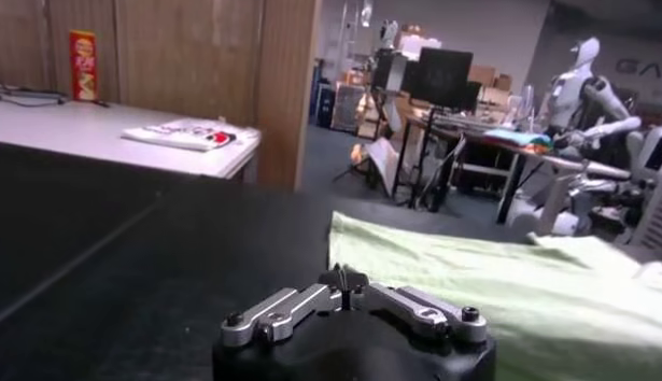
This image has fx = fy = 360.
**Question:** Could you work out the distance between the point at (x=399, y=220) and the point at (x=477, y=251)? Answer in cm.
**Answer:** 13.3 cm.

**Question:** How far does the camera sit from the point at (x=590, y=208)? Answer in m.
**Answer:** 2.997 m.

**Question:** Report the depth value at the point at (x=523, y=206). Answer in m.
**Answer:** 2.802 m.

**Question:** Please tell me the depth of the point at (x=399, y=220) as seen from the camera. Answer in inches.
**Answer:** 22.9 in.

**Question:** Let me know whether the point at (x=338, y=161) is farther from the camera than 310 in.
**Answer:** No.

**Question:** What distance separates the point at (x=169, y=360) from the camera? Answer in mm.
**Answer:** 246 mm.

